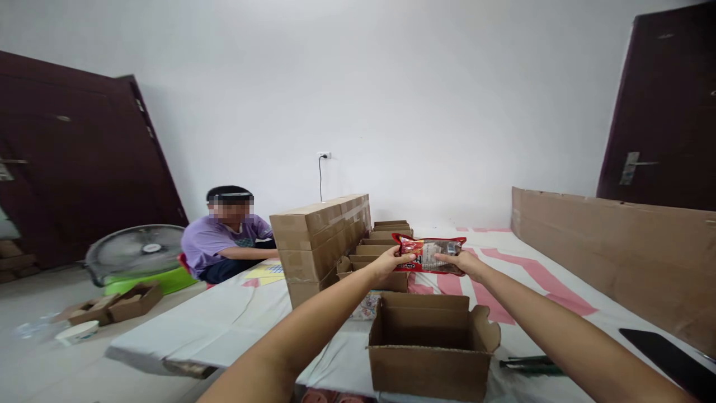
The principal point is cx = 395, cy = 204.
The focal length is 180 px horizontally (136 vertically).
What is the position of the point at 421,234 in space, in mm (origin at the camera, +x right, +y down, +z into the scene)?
(194, 296, 1290)

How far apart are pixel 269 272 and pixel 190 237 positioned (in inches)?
22.68

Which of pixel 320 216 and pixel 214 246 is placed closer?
pixel 320 216

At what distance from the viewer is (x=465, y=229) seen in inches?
56.31

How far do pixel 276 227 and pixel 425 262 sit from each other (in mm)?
439

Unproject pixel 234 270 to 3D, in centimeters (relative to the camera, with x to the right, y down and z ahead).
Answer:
(-83.5, 44.9, 90.4)

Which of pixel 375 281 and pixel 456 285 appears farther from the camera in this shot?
pixel 456 285

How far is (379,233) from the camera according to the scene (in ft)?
2.951

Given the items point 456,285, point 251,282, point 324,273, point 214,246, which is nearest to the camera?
point 324,273

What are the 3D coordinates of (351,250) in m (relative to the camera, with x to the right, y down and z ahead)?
(-0.201, 0.280, 0.809)

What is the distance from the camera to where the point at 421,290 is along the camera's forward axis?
2.143 ft

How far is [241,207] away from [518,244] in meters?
1.798

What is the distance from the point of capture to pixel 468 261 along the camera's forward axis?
15.67 inches

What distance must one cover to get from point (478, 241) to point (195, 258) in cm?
184.9

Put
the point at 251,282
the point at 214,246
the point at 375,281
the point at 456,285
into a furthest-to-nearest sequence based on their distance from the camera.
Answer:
the point at 214,246
the point at 251,282
the point at 456,285
the point at 375,281

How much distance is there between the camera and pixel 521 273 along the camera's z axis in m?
0.751

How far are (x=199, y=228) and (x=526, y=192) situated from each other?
1.890m

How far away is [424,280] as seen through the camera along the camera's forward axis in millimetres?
716

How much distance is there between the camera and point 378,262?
409 millimetres

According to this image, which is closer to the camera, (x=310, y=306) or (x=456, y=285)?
(x=310, y=306)

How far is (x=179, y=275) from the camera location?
62.89 inches

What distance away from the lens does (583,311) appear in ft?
1.772

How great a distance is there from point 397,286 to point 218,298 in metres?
0.710
